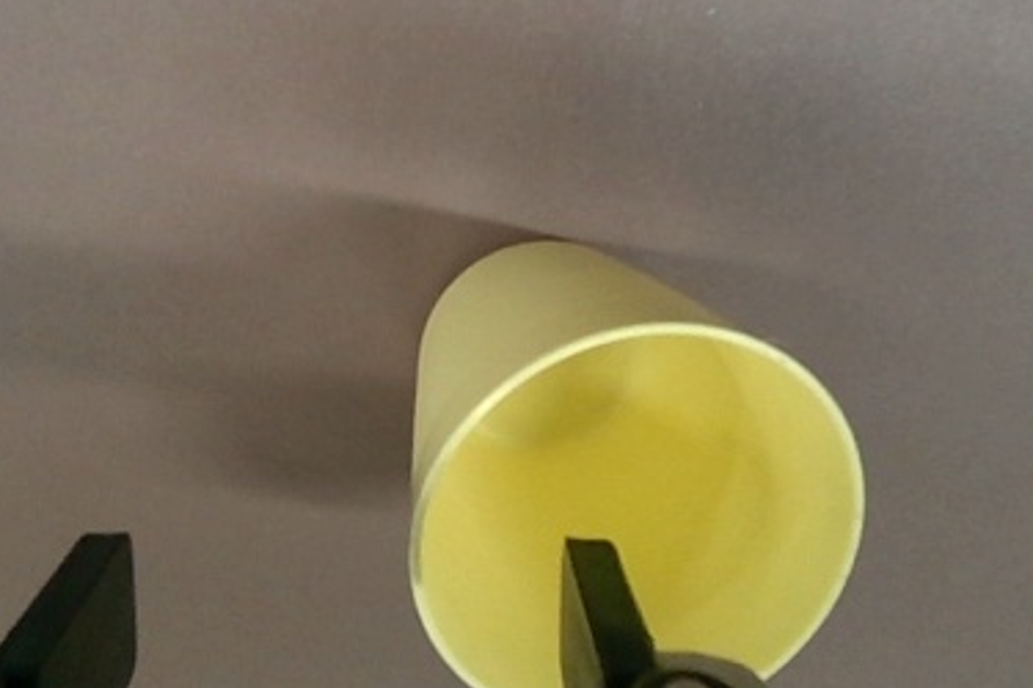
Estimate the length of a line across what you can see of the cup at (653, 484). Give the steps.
Physical size ≈ 7.3 cm
Endpoints: (414, 484), (860, 484)
Size in pixels = 860 − 414 = 446 px
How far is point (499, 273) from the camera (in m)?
0.226
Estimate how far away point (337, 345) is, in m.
0.245
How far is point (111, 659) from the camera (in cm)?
15.1
